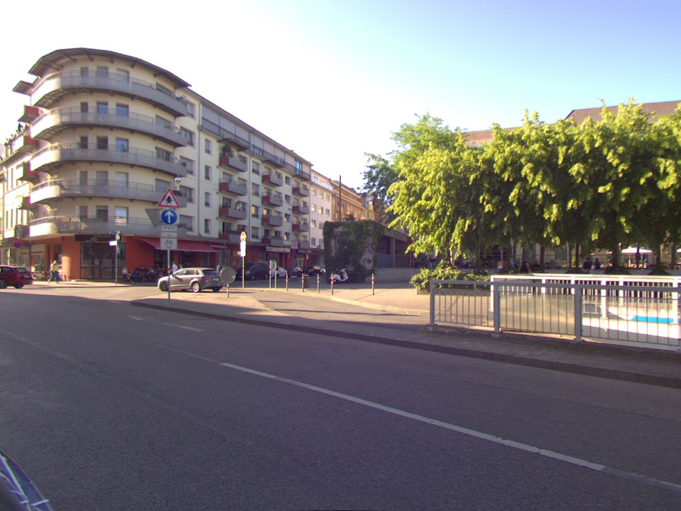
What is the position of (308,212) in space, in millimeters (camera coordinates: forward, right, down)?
(69648, -5260, -6909)

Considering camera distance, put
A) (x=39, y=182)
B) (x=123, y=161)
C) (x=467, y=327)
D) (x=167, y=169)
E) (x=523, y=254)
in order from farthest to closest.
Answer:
(x=523, y=254)
(x=39, y=182)
(x=167, y=169)
(x=123, y=161)
(x=467, y=327)

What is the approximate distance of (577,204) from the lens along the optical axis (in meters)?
16.4

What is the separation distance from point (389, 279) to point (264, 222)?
89.9 feet

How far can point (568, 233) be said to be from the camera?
60.0 feet

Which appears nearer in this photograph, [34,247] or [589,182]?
[589,182]

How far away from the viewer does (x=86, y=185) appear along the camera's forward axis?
33536mm

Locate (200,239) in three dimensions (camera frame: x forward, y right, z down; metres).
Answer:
(43.26, -14.20, -1.54)

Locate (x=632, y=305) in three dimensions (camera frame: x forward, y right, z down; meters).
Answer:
(12.85, 8.88, 1.46)

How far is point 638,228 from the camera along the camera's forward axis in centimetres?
1588

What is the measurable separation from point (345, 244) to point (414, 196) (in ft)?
52.4

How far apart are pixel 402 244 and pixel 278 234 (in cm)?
2002

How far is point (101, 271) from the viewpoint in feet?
116

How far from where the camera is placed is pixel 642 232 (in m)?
15.9

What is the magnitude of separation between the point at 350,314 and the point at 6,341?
8126mm

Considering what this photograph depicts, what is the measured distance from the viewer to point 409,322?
10893mm

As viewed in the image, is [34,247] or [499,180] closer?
[499,180]

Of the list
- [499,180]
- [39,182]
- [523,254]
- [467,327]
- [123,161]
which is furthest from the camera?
[523,254]

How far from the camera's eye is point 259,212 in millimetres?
56916

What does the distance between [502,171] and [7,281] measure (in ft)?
93.5

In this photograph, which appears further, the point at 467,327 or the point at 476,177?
the point at 476,177

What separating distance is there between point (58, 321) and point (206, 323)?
367 cm

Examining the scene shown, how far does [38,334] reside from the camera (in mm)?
8674
